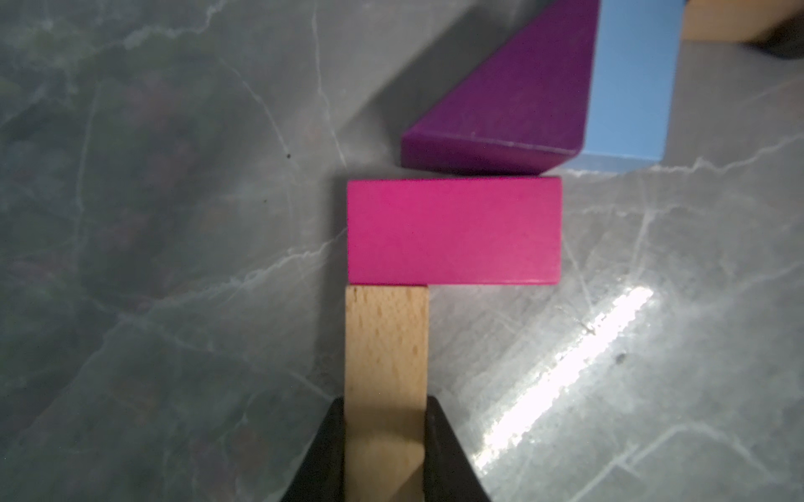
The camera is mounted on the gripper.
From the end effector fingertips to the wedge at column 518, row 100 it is 94 mm.
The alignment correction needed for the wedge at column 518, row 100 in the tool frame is 31 mm right and 88 mm up.
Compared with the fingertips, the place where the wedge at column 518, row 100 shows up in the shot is higher.
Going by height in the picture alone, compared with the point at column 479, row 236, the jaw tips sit lower.
